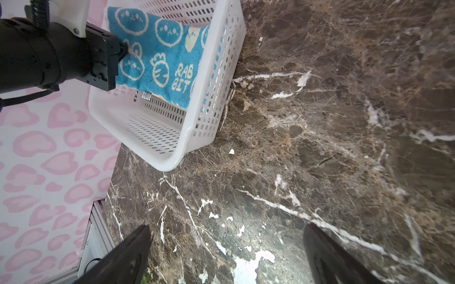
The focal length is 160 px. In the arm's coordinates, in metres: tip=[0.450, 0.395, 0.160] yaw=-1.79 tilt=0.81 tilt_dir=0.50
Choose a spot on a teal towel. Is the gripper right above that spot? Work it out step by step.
Teal towel: pixel (158, 66)
Where the gripper would land: (286, 193)
Offset right in the image ≈ -0.208 m
Offset up in the image ≈ 0.207 m
Image right, in the arm's axes = (cos(yaw), sin(yaw)) = (cos(-1.79), sin(-1.79)) = (-0.217, -0.976)
Image up, in the arm's axes = (-sin(yaw), cos(yaw)) = (0.976, -0.217)
Move = offset right × image right + offset up × image up = -0.208 × (-0.217, -0.976) + 0.207 × (0.976, -0.217) = (0.247, 0.158) m
Target = tip + move = (0.450, 0.395) + (0.247, 0.158) = (0.697, 0.553) m
Distance to move = √(0.247² + 0.158²) = 0.293 m
Lined up (within 0.02 m)? 0.293 ≥ 0.02, so no
